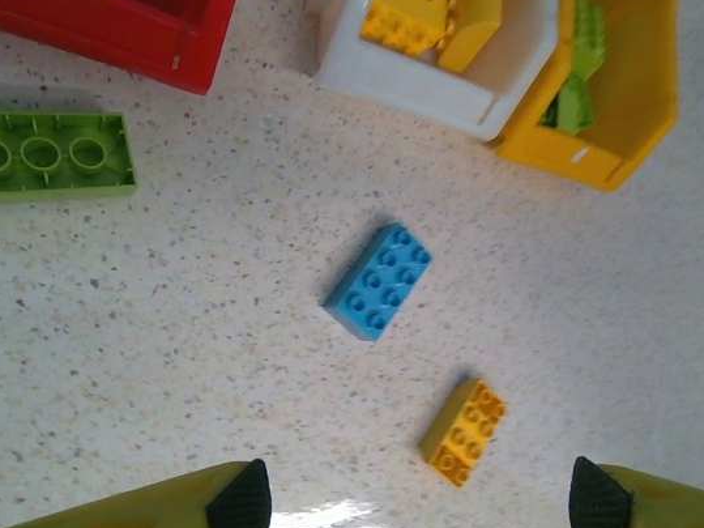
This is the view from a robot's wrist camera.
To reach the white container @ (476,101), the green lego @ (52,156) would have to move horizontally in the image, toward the right.
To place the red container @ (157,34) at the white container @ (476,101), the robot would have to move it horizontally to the right in the image.
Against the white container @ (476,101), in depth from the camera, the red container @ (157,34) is closer.
